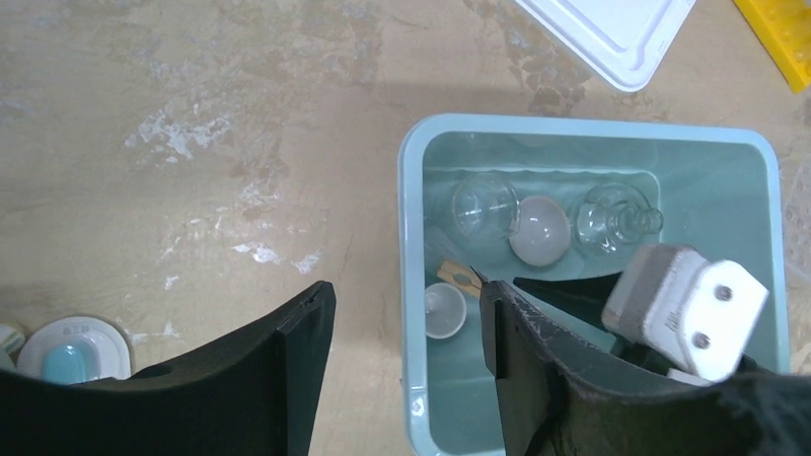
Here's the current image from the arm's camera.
Distance from the claw tips to the white bowl seen at x=541, y=238 is estimated at 28.0 centimeters.
